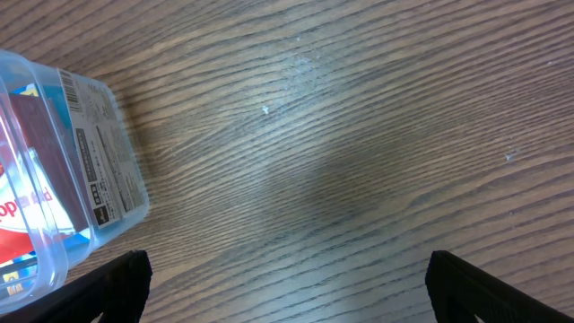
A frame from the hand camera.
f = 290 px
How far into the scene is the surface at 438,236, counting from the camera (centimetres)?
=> 20.8
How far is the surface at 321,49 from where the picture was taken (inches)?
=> 8.0
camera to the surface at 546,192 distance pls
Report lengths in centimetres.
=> 19.7
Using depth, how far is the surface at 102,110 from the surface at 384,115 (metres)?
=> 0.198
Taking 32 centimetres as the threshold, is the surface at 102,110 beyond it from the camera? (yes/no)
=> no
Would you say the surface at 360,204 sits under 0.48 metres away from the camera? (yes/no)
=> yes
